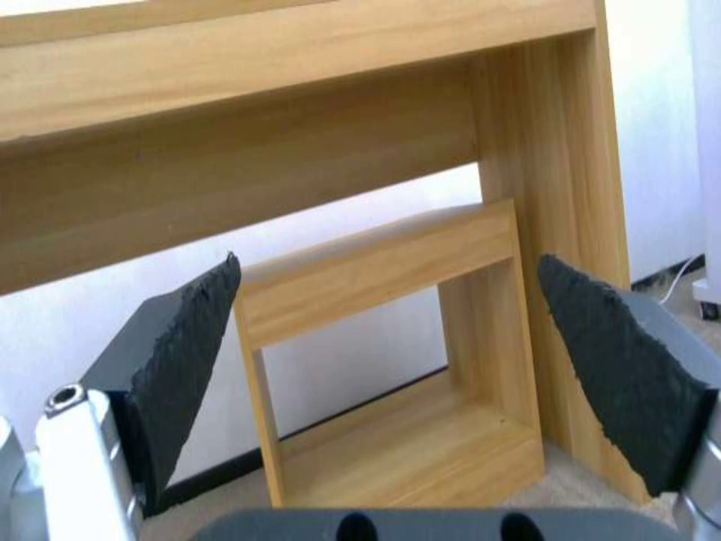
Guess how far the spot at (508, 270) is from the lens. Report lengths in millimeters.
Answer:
Around 778 mm
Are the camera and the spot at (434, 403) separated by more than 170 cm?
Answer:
No
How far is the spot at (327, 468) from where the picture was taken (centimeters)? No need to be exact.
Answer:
Around 85 cm
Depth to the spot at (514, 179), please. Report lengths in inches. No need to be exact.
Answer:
Around 33 in
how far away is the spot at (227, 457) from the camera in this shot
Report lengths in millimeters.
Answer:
Around 1143 mm
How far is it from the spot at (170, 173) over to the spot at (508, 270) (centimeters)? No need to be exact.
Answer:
Around 73 cm
